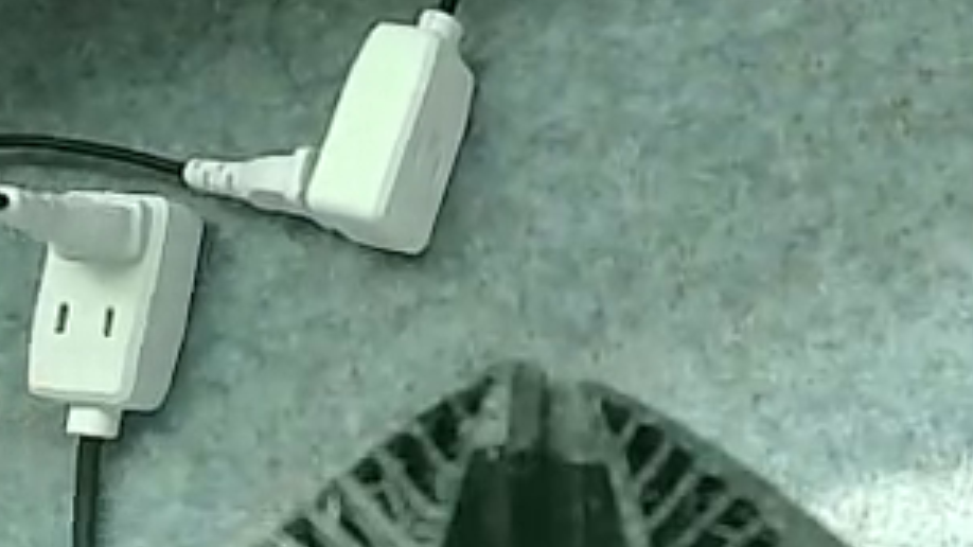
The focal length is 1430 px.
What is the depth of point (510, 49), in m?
0.360
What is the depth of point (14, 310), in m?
0.356
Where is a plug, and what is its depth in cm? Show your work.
Pixel: (109, 306)
Edge pixels: (96, 434), (128, 194)
Apparent size = sqrt((128 - 96)**2 + (434 - 194)**2) = 242 px
Actual size ~ 5.6 cm
Distance from the camera = focal length * actual size / apparent size = 1430 * 5.6 / 242 = 33.1 cm
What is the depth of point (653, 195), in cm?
33.9
